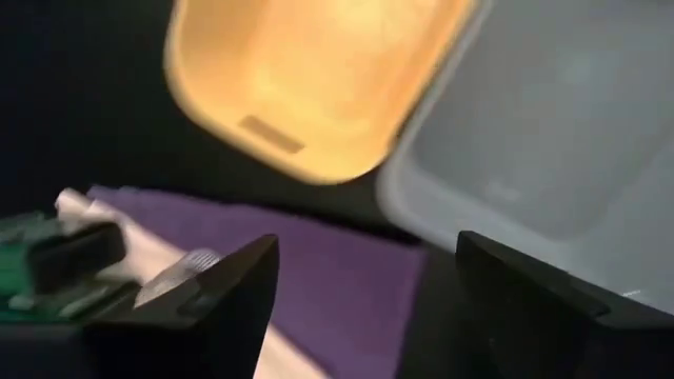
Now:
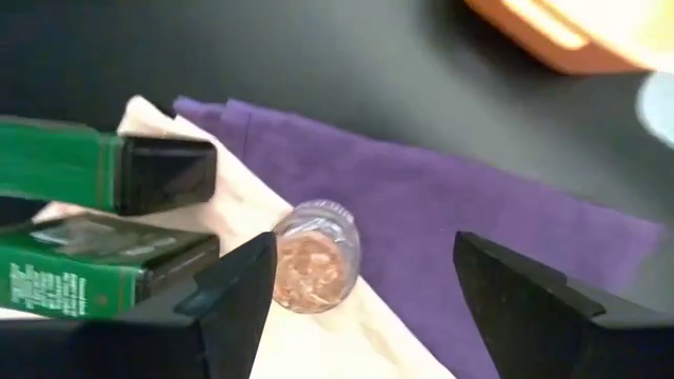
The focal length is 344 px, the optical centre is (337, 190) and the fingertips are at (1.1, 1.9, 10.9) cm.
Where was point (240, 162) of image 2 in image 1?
[142, 226]
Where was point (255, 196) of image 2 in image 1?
[158, 248]
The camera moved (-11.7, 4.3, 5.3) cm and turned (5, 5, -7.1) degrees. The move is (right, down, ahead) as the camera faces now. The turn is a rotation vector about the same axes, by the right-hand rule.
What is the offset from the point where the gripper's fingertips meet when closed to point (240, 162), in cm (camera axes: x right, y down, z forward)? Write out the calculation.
Same point in image 1: (142, 226)
Lens distortion: small
With the camera's turn undone = (142, 226) rotated by (-5, -5, 7.1) degrees = (93, 231)
Parallax in x = 93 − 240 = -147 px
Pixels from centre = 93 − 337 = -244 px
Depth = (focal length × move right − pixels from centre × move ahead) / parallax = (344 × (-11.7) − (-244) × 5.3) / (-147) = (-4024.8 − (-1293.2)) / (-147) = -2731.6 / (-147) = 18.6 cm
Right of the camera = (x − centre x) × depth / focal length = (240 − 337) × 18.6 / 344 = -5.2 cm
Down from the camera = (y − centre y) × depth / focal length = (162 − 190) × 18.6 / 344 = -1.5 cm
Offset = (right, down, depth) − fingertips = (-5.2, -1.5, 18.6) − (1.1, 1.9, 10.9) = (-6.3, -3.4, 7.7) cm
Between the fingers? no
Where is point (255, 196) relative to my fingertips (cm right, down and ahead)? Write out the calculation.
Same point in image 1: (158, 248)
Lens distortion: small
With the camera's turn undone = (158, 248) rotated by (-5, -5, 7.1) degrees = (106, 257)
Parallax in x = 106 − 255 = -149 px
Pixels from centre = 106 − 337 = -231 px
Depth = (focal length × move right − pixels from centre × move ahead) / parallax = (344 × (-11.7) − (-231) × 5.3) / (-149) = (-4024.8 − (-1224.3)) / (-149) = -2800.5 / (-149) = 18.8 cm
Right of the camera = (x − centre x) × depth / focal length = (255 − 337) × 18.8 / 344 = -4.5 cm
Down from the camera = (y − centre y) × depth / focal length = (196 − 190) × 18.8 / 344 = 0.3 cm
Offset = (right, down, depth) − fingertips = (-4.5, 0.3, 18.8) − (1.1, 1.9, 10.9) = (-5.6, -1.6, 7.9) cm
Between the fingers? no
